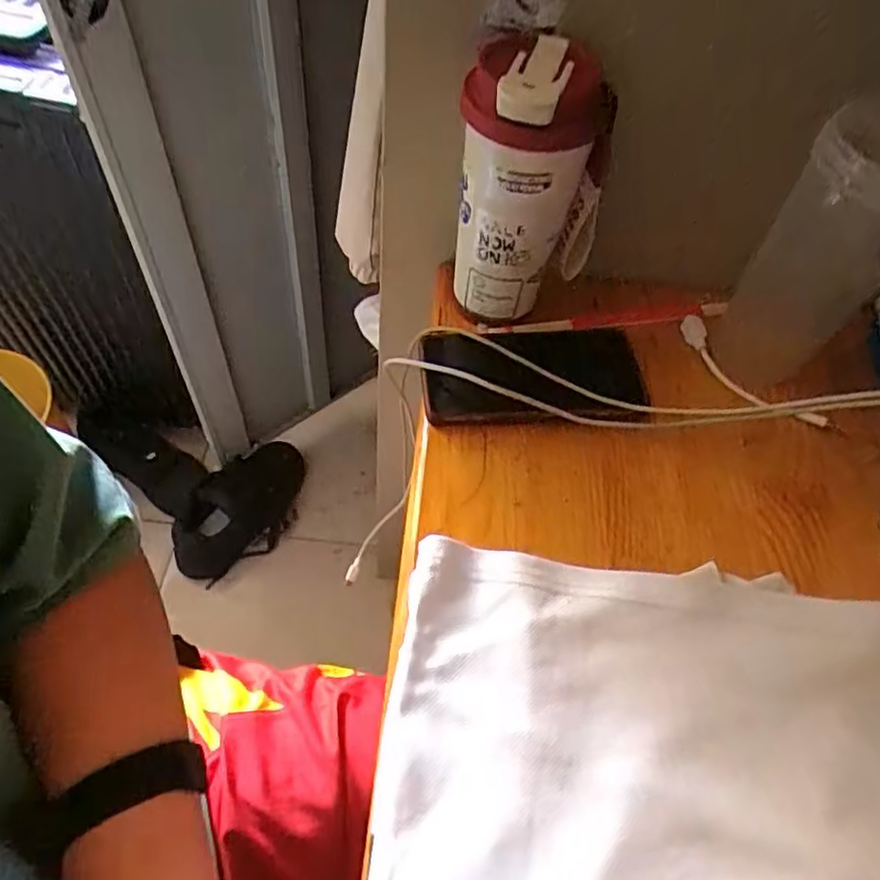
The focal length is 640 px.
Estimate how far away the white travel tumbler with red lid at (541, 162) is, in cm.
45.2
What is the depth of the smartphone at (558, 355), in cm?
48.1
